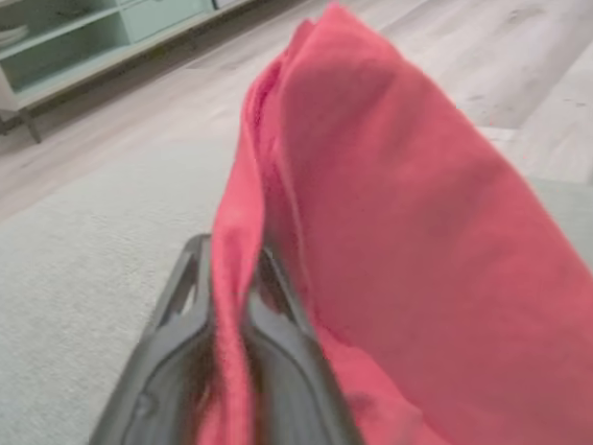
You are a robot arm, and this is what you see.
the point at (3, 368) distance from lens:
26.6 cm
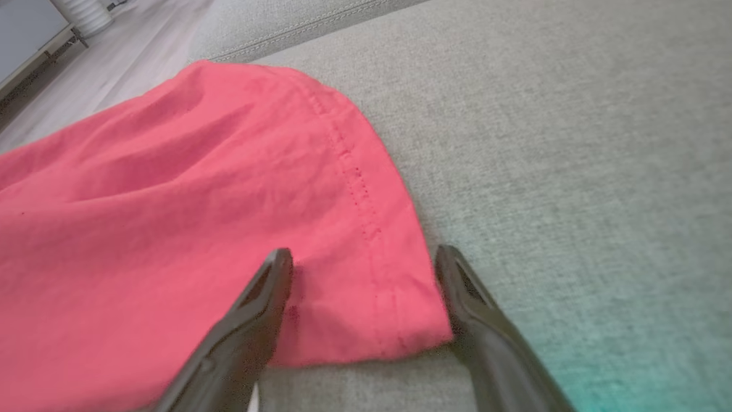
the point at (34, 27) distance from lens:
205.4 cm
